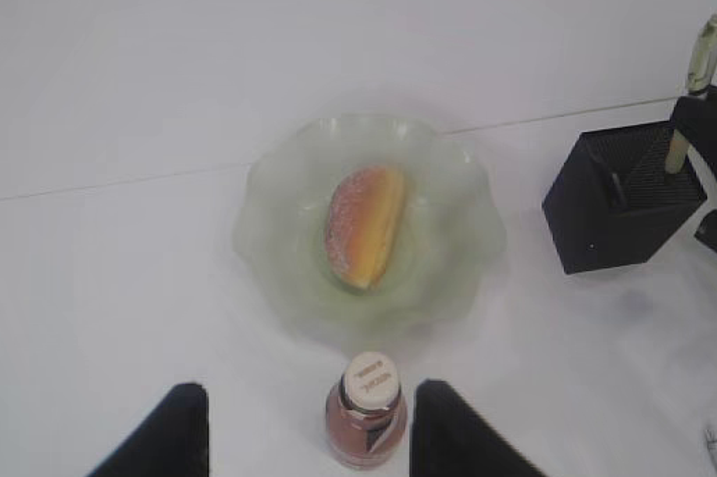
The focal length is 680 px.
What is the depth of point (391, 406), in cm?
40.4
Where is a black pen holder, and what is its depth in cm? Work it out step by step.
Location: (613, 205)
Edges: (543, 208), (699, 184)
Size in the image = √((699 − 543)² + (208 − 184)²) = 158 px
Physical size ≈ 12.5 cm
Distance = focal length × physical size / size in the image = 680 × 12.5 / 158 = 53.8 cm
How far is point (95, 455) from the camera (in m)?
0.54
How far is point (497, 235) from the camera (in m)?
0.56
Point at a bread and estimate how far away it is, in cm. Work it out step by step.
Location: (369, 198)
Edges: (345, 282), (378, 165)
Size in the image = √((378 − 345)² + (282 − 165)²) = 122 px
Physical size ≈ 10.6 cm
Distance = focal length × physical size / size in the image = 680 × 10.6 / 122 = 59.1 cm
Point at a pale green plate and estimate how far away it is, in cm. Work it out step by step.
Location: (453, 228)
Edges: (266, 295), (475, 163)
Size in the image = √((475 − 266)² + (295 − 163)²) = 247 px
Physical size ≈ 21.2 cm
Distance = focal length × physical size / size in the image = 680 × 21.2 / 247 = 58.4 cm
